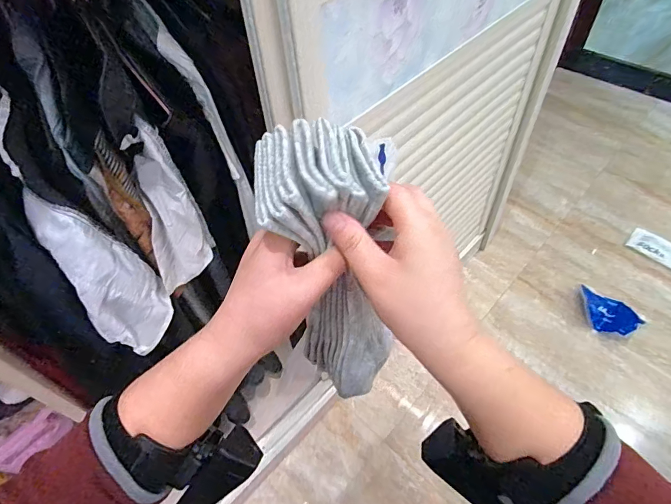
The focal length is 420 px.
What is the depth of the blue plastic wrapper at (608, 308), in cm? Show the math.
Opposite edges: (580, 292), (645, 322)
Actual size ≈ 25.7 cm
Apparent size = √((645 − 580)² + (322 − 292)²) = 72 px
Depth = focal length × actual size ÷ apparent size = 420 × 25.7 ÷ 72 = 149.9 cm
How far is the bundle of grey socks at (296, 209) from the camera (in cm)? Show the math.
Opposite edges: (343, 125), (341, 397)
Actual size ≈ 19.3 cm
Apparent size = √((343 − 341)² + (397 − 125)²) = 272 px
Depth = focal length × actual size ÷ apparent size = 420 × 19.3 ÷ 272 = 29.8 cm
